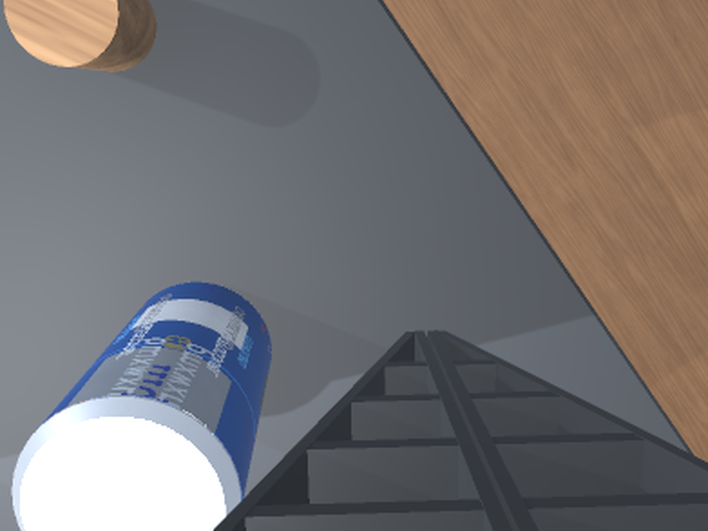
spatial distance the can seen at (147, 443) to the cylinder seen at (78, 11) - 14 cm.
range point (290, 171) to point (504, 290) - 11 cm.
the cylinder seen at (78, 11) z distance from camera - 22 cm.
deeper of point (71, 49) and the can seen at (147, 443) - Point (71, 49).
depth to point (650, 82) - 109 cm.
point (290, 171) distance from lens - 29 cm.
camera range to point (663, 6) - 106 cm.
